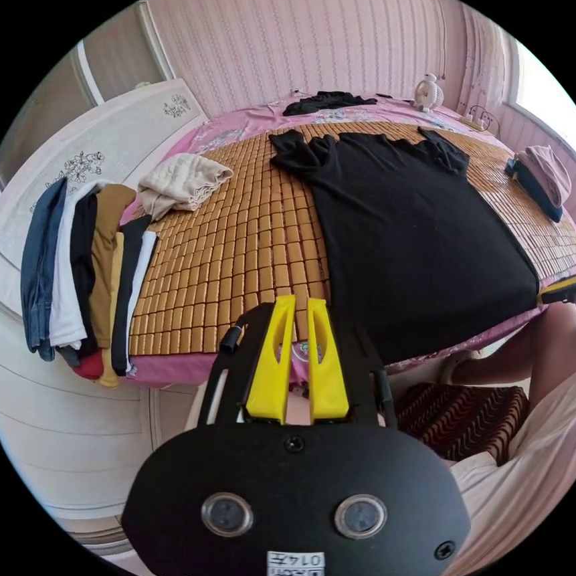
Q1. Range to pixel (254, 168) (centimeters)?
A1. 51.0 cm.

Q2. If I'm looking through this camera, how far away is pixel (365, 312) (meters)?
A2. 0.240 m.

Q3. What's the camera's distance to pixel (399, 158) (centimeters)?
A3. 41.4 cm.

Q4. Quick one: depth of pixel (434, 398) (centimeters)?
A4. 36.6 cm.

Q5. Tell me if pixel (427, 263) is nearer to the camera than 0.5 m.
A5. Yes.

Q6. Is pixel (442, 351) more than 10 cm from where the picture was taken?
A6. Yes.

